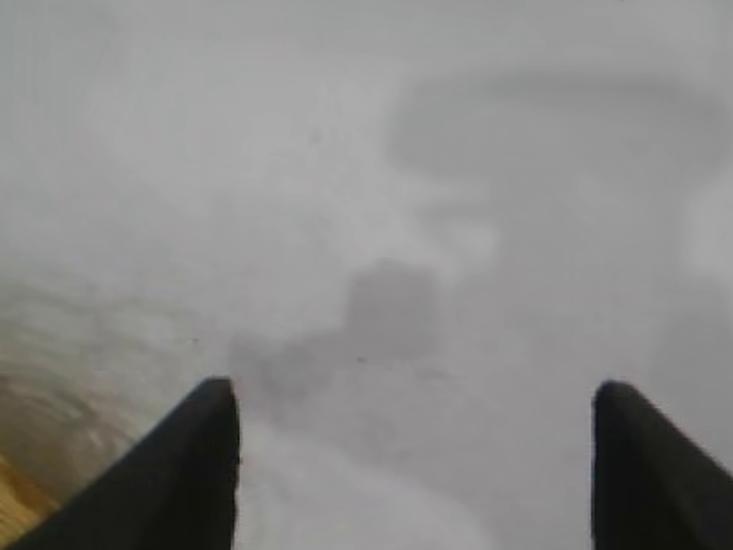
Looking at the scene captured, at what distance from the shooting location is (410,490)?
23.4 centimetres

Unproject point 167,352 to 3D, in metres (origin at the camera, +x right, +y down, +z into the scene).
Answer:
(-0.052, 0.020, 0.246)

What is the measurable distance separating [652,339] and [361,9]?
0.360 feet

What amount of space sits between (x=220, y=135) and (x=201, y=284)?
0.039 meters

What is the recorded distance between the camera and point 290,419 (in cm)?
24.0

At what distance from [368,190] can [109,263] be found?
73 mm

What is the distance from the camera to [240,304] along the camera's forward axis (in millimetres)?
241

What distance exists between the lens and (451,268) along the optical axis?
8.98 inches

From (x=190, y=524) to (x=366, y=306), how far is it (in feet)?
0.444

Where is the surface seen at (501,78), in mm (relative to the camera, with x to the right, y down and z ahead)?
(33, -49, 222)

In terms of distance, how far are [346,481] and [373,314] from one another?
0.141ft

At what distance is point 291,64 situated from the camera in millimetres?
233

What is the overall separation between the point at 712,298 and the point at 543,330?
41 millimetres

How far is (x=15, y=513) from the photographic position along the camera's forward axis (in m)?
0.233

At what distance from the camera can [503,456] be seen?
22.9 cm

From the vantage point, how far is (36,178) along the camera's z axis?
0.824ft

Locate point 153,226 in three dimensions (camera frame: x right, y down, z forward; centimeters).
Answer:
(-5.6, -1.3, 24.5)

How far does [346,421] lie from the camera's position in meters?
0.237
